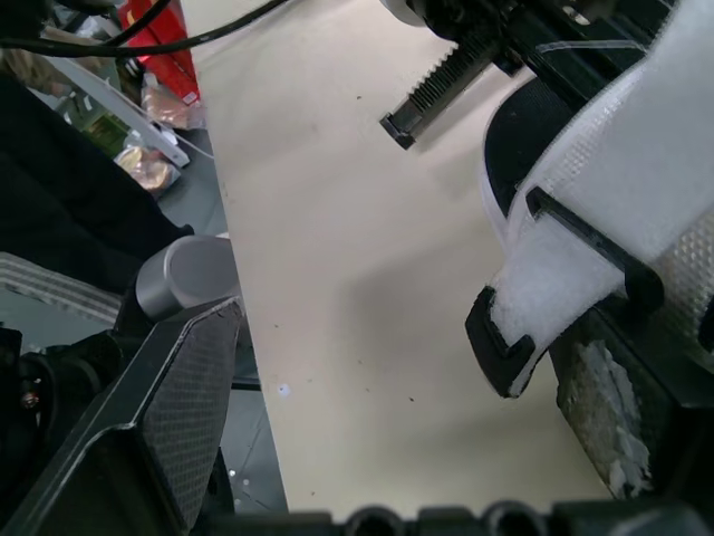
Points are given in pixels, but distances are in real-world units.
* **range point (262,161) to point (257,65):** 76mm
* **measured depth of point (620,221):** 65mm
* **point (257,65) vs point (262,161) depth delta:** 36mm
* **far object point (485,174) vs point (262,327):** point (262,327)
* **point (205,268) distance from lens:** 370mm
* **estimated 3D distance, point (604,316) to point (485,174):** 60mm
